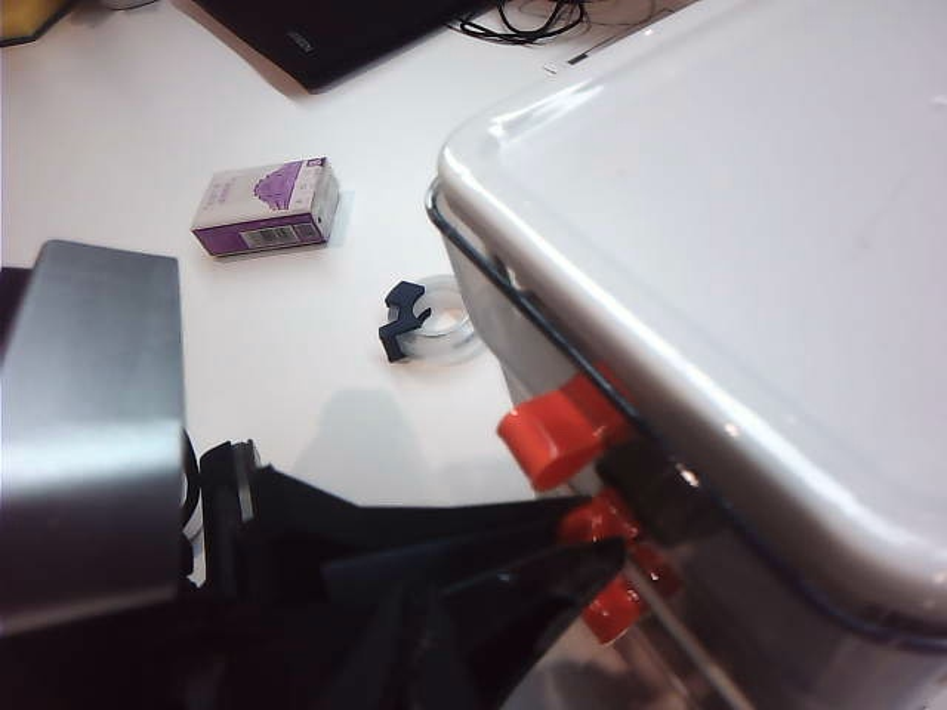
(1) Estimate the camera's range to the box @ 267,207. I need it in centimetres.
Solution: Roughly 38.5 cm.
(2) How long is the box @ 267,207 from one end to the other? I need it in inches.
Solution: Roughly 3.3 in.
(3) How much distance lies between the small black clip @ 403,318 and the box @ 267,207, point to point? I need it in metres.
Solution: Roughly 0.126 m.
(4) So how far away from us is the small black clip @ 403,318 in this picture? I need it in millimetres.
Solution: Roughly 321 mm.
